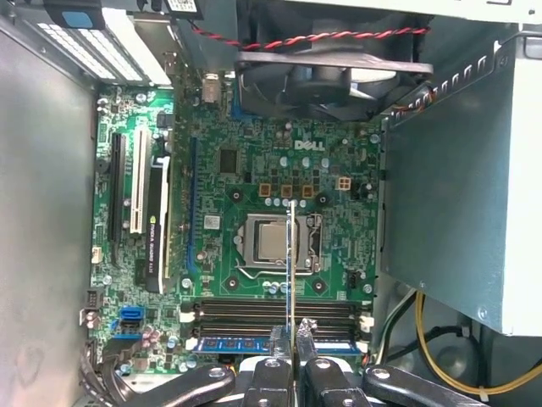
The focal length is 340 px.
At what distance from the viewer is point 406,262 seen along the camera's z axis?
0.258 metres

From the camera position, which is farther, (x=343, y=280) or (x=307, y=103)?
(x=343, y=280)

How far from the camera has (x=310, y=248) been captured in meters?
0.288

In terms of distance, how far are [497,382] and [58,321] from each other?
36.0 cm

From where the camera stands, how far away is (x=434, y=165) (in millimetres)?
222

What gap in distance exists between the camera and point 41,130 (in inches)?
8.53

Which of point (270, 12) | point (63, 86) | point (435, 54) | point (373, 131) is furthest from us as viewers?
point (373, 131)

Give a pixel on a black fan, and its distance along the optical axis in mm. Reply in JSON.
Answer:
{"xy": [330, 76], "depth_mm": 177}

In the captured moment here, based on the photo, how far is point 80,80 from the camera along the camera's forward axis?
0.258 meters

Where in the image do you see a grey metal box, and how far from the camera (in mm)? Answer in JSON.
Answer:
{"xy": [457, 187], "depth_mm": 195}

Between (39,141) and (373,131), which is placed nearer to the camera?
(39,141)

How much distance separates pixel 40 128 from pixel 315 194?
20.8 centimetres

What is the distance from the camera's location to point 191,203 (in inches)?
10.80

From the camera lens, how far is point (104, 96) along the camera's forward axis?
0.282 m

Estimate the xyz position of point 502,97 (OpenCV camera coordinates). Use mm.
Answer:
(113, -54, 161)

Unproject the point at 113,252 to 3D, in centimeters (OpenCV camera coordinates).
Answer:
(-12.8, 3.6, 27.2)

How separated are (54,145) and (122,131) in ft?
0.199

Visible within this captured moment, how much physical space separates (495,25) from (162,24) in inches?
6.78

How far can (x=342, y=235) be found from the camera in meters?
0.294
